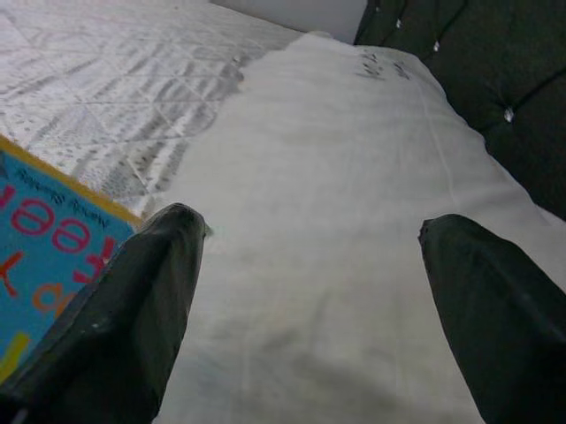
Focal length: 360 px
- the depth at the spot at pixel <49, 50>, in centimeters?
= 61.8
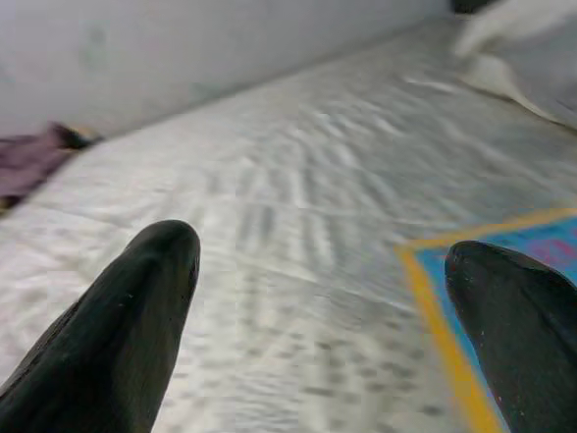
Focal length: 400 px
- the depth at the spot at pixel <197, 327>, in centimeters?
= 33.1
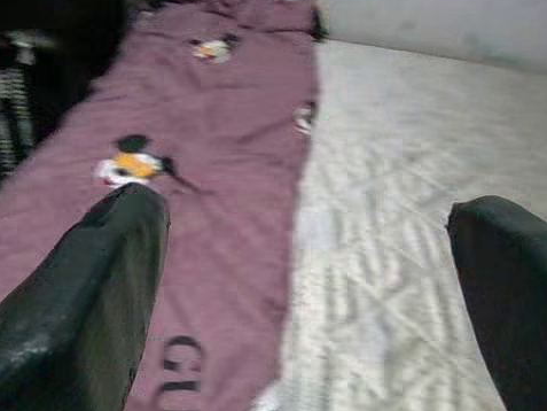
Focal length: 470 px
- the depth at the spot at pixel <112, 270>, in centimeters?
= 6.8
